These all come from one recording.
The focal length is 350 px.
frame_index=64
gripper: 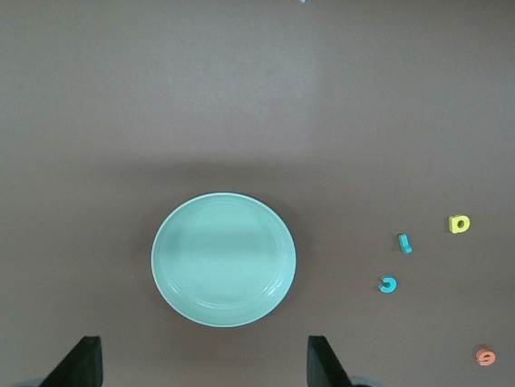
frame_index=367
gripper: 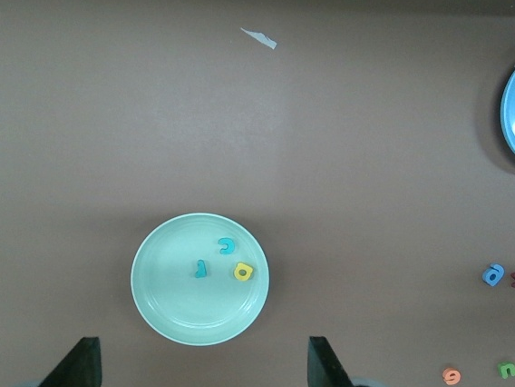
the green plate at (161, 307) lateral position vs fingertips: left 3.5in
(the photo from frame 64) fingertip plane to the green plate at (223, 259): 13.1in
